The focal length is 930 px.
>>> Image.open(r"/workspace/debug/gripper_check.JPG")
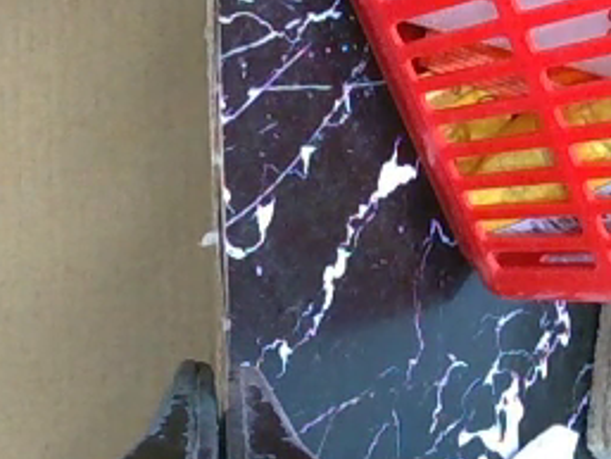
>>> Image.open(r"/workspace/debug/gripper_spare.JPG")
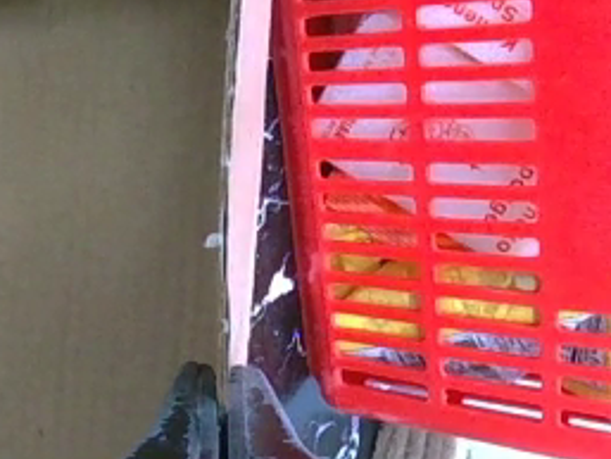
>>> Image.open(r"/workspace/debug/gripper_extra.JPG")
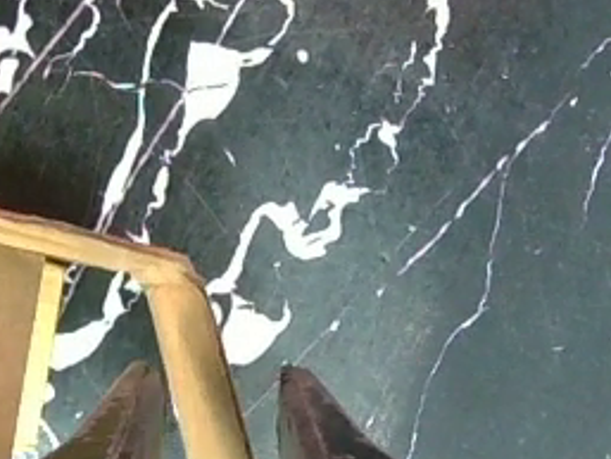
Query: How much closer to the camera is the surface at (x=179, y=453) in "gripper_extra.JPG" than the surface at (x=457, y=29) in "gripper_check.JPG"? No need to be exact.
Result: 11 centimetres
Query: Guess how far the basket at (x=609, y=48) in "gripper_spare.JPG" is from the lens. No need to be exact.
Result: 34 centimetres
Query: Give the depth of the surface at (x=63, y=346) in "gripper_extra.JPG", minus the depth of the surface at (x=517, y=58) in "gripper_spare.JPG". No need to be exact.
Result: -14 centimetres
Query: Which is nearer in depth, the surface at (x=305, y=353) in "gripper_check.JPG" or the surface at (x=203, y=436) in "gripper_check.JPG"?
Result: the surface at (x=203, y=436) in "gripper_check.JPG"
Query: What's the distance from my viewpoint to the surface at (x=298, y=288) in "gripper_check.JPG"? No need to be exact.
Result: 32 centimetres
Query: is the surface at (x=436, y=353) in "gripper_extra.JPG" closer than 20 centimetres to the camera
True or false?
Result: false
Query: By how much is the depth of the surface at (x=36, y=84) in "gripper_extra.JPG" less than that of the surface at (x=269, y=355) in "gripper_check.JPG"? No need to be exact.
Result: 9 centimetres
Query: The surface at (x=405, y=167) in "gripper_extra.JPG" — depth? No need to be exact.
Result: 23 centimetres
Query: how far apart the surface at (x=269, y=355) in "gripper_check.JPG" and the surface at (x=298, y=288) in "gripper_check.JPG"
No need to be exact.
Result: 3 centimetres
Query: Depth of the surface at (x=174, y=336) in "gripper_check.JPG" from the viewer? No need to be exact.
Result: 17 centimetres
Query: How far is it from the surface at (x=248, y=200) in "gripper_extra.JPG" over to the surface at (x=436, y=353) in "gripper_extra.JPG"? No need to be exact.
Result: 6 centimetres
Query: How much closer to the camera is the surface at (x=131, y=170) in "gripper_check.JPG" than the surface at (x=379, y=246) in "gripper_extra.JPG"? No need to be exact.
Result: 5 centimetres
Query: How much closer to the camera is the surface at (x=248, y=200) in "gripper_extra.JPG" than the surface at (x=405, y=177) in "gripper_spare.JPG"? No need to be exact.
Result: 17 centimetres
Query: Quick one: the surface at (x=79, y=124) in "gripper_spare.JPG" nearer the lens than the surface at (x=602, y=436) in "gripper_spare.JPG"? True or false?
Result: true
